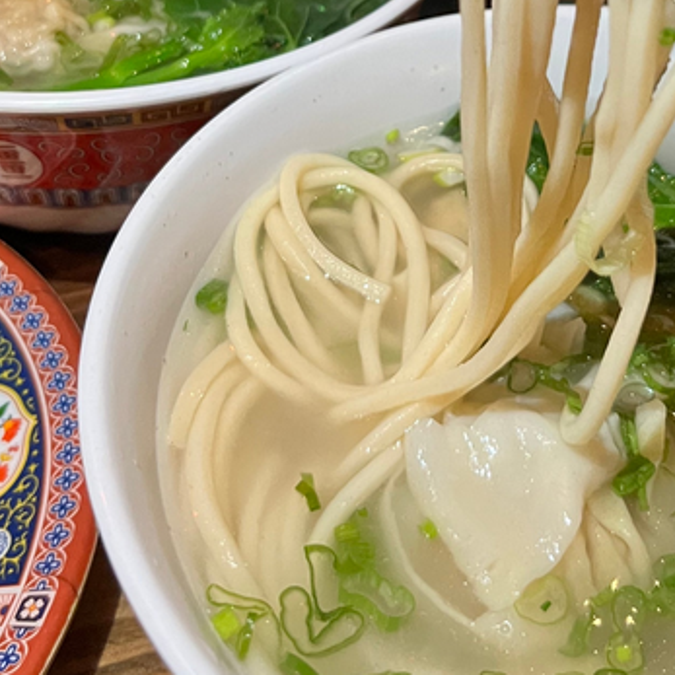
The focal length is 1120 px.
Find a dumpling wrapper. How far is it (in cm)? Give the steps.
Location: (502, 493)
Opposite edges: (430, 419), (559, 559)
Size in the image = √((559 − 430)² + (559 − 419)²) = 190 px
Actual size ≈ 3.5 cm
Depth = focal length × actual size ÷ size in the image = 1120 × 3.5 ÷ 190 = 20.6 cm
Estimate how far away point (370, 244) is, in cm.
25.4
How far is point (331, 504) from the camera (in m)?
0.212
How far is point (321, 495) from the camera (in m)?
0.216
